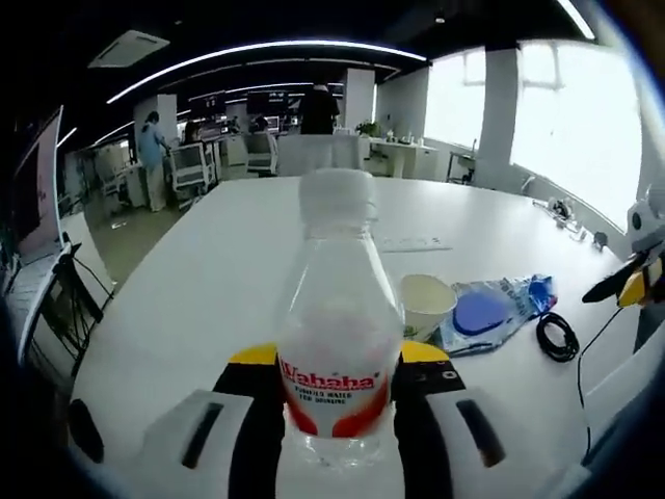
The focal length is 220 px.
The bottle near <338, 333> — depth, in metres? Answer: around 0.068 metres
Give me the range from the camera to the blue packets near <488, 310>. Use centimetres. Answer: around 28.3 centimetres
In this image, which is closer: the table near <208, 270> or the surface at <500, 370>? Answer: the surface at <500, 370>
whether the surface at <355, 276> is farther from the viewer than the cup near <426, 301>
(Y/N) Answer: N
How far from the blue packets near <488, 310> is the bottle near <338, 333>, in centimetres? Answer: around 33.2 centimetres
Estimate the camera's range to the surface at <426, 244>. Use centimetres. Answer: around 47.3 centimetres
